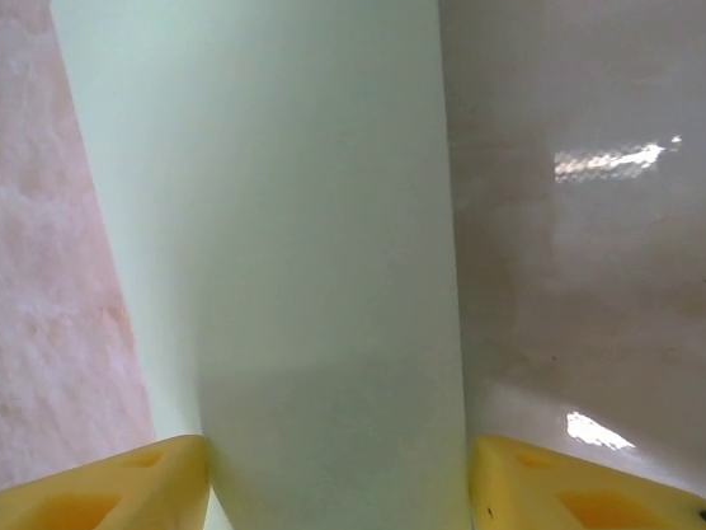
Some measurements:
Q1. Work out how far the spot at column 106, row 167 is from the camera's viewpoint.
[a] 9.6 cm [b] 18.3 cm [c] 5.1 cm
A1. a

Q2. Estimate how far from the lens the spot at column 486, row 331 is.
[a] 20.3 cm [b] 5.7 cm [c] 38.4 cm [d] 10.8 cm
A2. d

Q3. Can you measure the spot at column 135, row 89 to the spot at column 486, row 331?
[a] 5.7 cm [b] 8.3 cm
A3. b

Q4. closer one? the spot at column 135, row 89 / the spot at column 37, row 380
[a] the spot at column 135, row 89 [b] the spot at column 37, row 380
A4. a

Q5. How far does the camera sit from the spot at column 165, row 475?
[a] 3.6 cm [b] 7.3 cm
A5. b

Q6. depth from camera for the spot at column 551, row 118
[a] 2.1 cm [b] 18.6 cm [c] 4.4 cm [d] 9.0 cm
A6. d

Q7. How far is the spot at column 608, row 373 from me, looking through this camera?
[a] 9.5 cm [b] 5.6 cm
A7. a

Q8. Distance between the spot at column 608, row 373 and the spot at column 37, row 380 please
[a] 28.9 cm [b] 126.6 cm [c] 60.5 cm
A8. a

